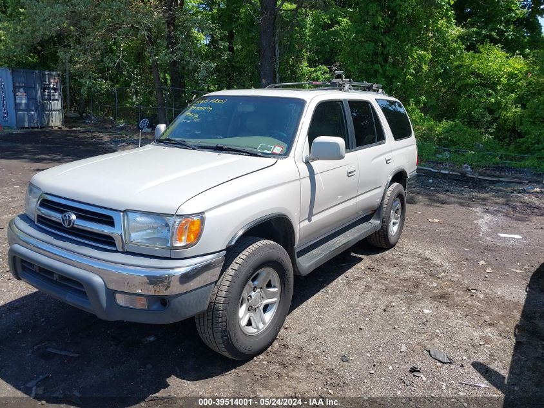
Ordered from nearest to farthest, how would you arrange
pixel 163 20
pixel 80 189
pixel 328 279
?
pixel 80 189, pixel 328 279, pixel 163 20

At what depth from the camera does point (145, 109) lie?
21832mm

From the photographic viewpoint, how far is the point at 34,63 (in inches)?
882

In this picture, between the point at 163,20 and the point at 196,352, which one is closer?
the point at 196,352

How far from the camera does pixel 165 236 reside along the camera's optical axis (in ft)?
10.1

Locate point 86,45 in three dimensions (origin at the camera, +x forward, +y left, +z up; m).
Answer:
(15.52, 6.11, 5.23)

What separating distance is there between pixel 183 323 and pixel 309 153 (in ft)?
6.29

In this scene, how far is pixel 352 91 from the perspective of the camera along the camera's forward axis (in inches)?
229

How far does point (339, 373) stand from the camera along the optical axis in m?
3.55

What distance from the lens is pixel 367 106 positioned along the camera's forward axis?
5.75 metres

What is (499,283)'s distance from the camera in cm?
537

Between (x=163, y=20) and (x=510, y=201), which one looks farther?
(x=163, y=20)

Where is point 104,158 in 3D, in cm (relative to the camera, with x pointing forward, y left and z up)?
(419, 149, 40)

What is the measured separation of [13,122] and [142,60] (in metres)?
5.89

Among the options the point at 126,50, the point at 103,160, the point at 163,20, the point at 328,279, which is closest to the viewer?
the point at 103,160

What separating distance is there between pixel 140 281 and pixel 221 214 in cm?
70

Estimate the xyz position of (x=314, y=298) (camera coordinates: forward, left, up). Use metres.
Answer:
(4.81, -0.43, -0.97)

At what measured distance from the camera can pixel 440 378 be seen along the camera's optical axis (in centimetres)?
354

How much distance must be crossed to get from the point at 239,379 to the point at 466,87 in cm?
1500

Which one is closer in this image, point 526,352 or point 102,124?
point 526,352

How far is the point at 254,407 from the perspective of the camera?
10.4 feet

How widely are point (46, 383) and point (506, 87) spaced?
592 inches

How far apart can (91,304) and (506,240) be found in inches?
236
